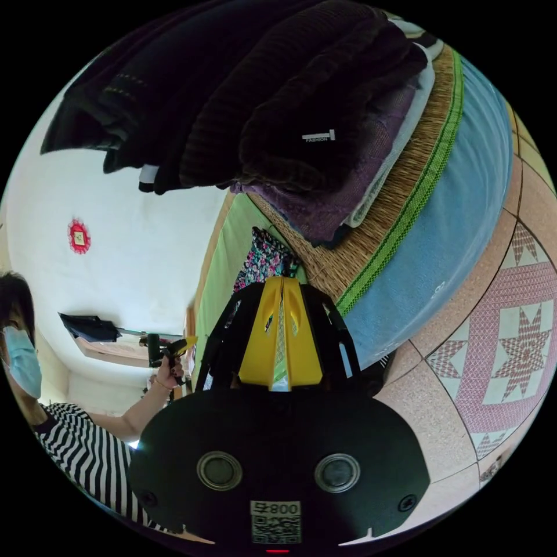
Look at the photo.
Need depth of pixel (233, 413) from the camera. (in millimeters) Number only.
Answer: 43
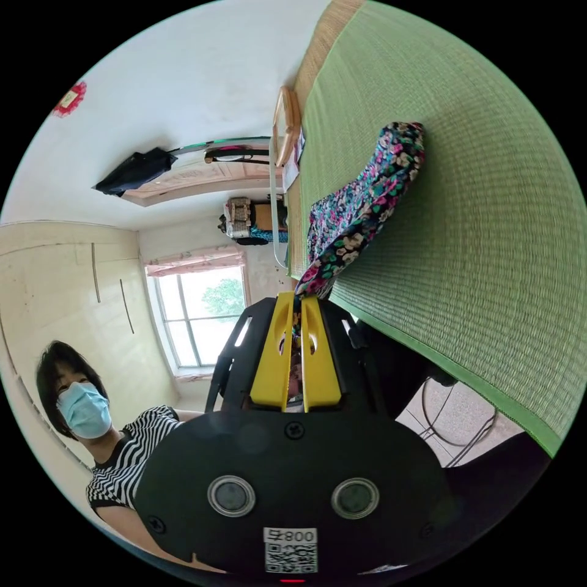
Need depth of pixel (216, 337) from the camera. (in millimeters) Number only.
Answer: 4215
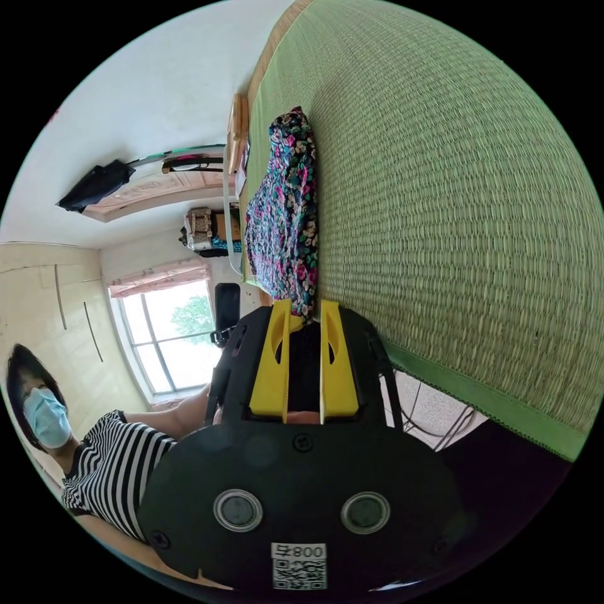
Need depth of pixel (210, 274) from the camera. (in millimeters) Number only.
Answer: 3351
